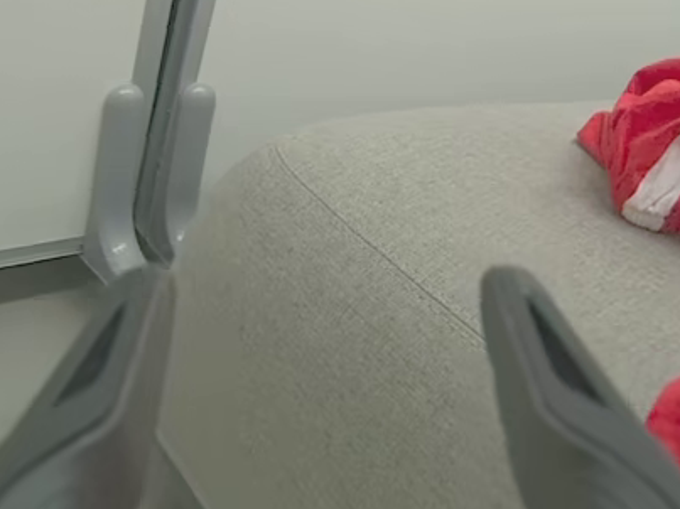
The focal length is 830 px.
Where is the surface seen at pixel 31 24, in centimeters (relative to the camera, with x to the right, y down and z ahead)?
(-24.5, -18.4, 65.6)

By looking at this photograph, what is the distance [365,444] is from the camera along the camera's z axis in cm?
40.7

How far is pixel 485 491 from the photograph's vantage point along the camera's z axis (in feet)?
1.169

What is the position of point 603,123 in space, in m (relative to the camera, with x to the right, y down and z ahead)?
(0.173, -0.085, 0.532)

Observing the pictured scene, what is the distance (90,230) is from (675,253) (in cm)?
56.6

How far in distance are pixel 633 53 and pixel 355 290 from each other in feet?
3.324

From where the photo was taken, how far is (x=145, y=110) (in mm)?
773

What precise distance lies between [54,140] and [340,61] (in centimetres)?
31.9

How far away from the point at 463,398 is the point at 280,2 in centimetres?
53.7

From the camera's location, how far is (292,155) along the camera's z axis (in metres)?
0.502

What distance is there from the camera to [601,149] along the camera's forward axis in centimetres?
52.0

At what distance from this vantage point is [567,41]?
1135 mm

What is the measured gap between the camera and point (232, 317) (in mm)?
486

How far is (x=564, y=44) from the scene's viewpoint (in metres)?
1.135

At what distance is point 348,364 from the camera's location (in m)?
0.416

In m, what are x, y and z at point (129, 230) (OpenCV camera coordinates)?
(-0.210, -0.025, 0.830)

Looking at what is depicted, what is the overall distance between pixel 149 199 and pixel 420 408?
0.526 meters

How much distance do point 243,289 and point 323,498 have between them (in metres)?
0.125
